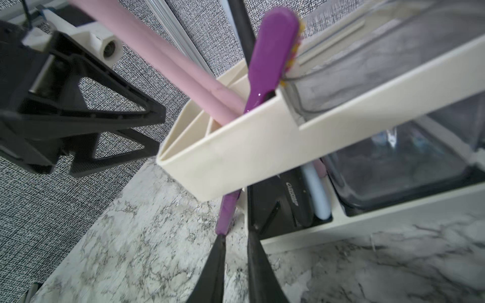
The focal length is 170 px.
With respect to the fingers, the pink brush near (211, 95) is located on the left.
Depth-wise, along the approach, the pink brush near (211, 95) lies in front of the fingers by 1.9 centimeters.
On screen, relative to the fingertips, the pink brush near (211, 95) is higher.
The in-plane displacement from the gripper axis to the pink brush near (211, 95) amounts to 1.2 centimeters to the left and 7.3 centimeters up.
